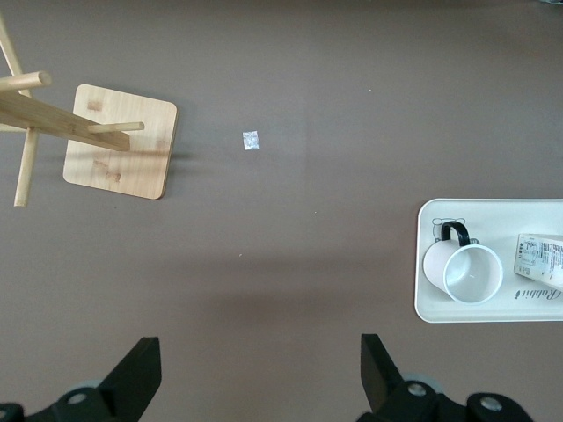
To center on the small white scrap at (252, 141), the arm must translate left.
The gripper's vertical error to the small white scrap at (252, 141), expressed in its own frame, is 15 centimetres up.
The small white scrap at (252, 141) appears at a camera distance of 57 centimetres.
